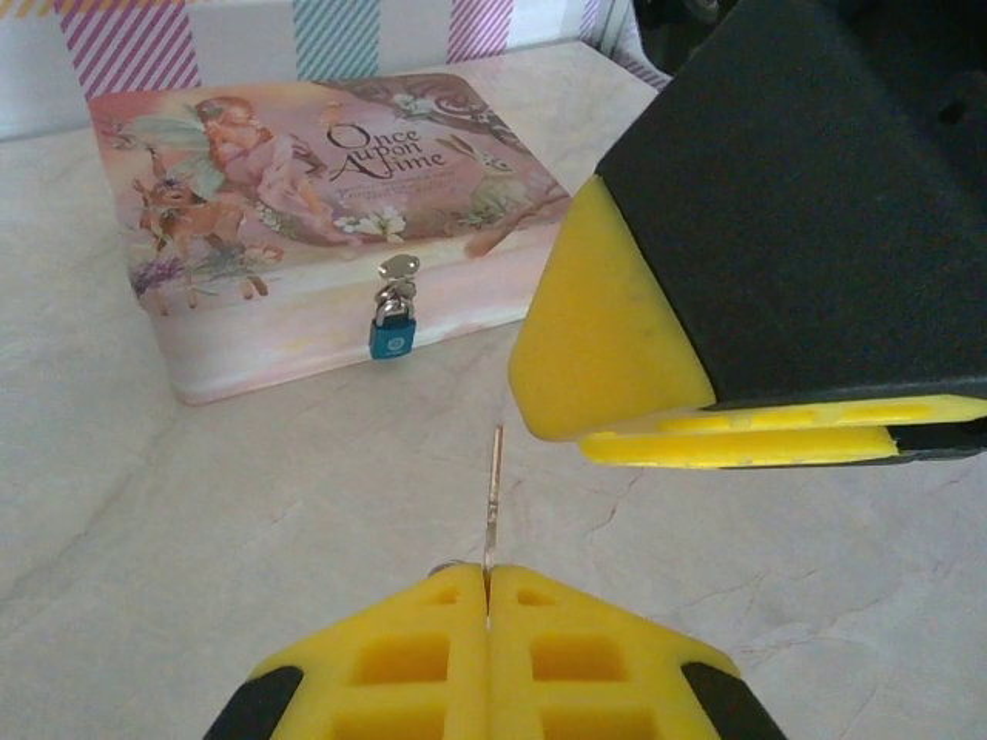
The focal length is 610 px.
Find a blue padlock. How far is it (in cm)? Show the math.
Position in the image: (392, 332)
Edges: (370, 327), (414, 327)
Apparent size = 414 - 370 = 44 px
True size: about 2.4 cm
Depth = focal length * true size / apparent size = 610 * 2.4 / 44 = 33.3 cm
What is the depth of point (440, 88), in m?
0.43
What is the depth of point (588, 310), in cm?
8.1
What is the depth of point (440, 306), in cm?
35.9
